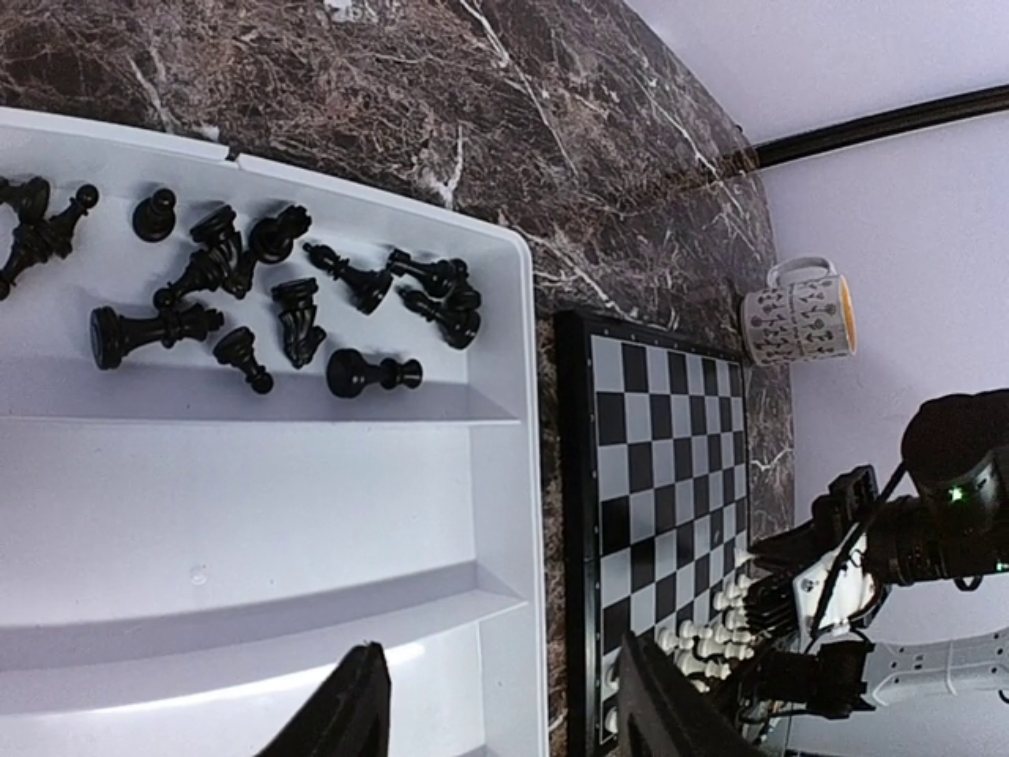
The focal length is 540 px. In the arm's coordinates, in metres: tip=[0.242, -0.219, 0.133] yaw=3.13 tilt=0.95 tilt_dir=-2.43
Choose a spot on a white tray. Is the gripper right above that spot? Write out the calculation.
White tray: pixel (208, 536)
Spot straight below the gripper: (262, 571)
Offset right in the picture ≈ -0.019 m
Offset up in the picture ≈ 0.014 m
Picture right, in the arm's axes = (cos(yaw), sin(yaw)) = (cos(3.13), sin(3.13)) = (-1.000, 0.012)
Picture up, in the arm's axes = (-sin(yaw), cos(yaw)) = (-0.012, -1.000)
Move = offset right × picture right + offset up × picture up = -0.019 × (-1.000, 0.012) + 0.014 × (-0.012, -1.000) = (0.019, -0.014) m
Target = tip + move = (0.242, -0.219) + (0.019, -0.014) = (0.261, -0.233) m
Distance to move = √(0.019² + (-0.014)²) = 0.024 m
Lined up (within 0.02 m)? 0.024 ≥ 0.02, so no
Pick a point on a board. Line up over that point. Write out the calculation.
Board: pixel (653, 402)
Spot straight below the gripper: (262, 571)
Offset right in the picture ≈ 0.255 m
Offset up in the picture ≈ 0.077 m
Picture right, in the arm's axes = (cos(yaw), sin(yaw)) = (cos(3.13), sin(3.13)) = (-1.000, 0.012)
Picture up, in the arm's axes = (-sin(yaw), cos(yaw)) = (-0.012, -1.000)
Move = offset right × picture right + offset up × picture up = 0.255 × (-1.000, 0.012) + 0.077 × (-0.012, -1.000) = (-0.256, -0.074) m
Target = tip + move = (0.242, -0.219) + (-0.256, -0.074) = (-0.014, -0.293) m
Distance to move = √((-0.256)² + (-0.074)²) = 0.266 m
Lined up before moving (within 0.02 m)? 0.266 ≥ 0.02, so no
